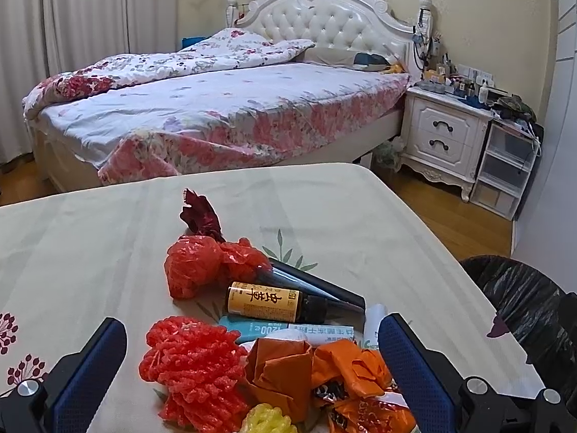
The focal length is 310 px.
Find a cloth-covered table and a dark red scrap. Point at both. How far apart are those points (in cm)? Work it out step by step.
Cloth-covered table: at (43, 259), depth ≈ 27.8 cm
Dark red scrap: at (201, 212), depth ≈ 29.4 cm
Offset across the image ≈ 18.0 cm
Depth offset = 29.4 - 27.8 = 1.6 cm
Straight-line distance = √(offset across the image² + depth offset²) = √(18.0² + 1.6²) = 18.1 cm
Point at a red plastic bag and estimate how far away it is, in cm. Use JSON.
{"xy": [195, 263], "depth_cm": 21.6}
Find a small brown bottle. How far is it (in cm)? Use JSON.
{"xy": [273, 302], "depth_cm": 21.1}
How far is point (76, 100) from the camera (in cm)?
108.9
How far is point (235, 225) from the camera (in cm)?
31.9
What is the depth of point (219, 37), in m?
2.220
